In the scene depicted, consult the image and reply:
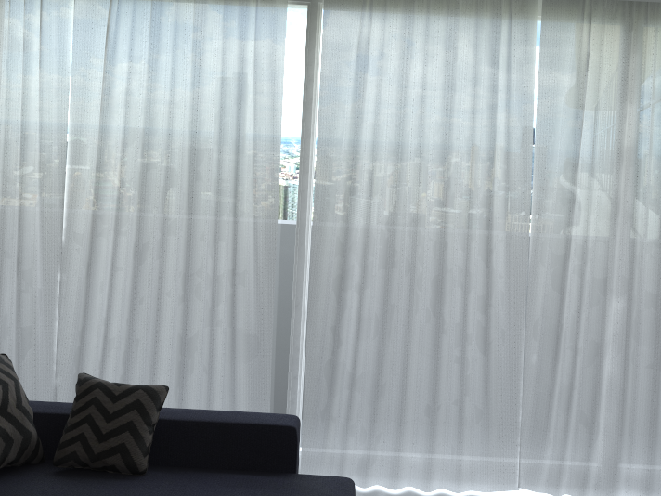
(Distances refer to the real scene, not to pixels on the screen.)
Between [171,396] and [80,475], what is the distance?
92 centimetres

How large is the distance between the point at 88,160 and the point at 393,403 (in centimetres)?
202

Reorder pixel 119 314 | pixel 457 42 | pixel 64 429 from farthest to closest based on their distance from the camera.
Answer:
1. pixel 119 314
2. pixel 457 42
3. pixel 64 429

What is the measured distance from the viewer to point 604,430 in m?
4.30

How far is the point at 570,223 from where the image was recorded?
411 centimetres

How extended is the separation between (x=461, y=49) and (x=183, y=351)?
83.1 inches

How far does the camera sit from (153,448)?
3.72 m

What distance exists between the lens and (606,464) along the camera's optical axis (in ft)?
14.1

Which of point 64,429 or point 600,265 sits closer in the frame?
point 64,429

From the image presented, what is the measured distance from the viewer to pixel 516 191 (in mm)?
4179

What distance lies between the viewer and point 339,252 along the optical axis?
4203 mm

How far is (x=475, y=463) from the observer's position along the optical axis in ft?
14.2

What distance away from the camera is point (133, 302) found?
4284 millimetres

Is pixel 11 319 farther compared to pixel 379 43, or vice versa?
pixel 11 319

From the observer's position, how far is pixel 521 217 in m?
4.18

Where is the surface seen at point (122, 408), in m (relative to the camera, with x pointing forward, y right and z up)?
(3.61, -0.89, -0.68)

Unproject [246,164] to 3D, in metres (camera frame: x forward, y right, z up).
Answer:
(4.25, -0.44, 0.43)

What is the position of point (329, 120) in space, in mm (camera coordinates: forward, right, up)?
(4140, -7, 650)

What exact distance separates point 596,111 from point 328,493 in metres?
2.26

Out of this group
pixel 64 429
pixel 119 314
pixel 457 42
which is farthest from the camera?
pixel 119 314

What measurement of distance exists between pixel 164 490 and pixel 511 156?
2.25 metres

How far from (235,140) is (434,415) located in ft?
5.67
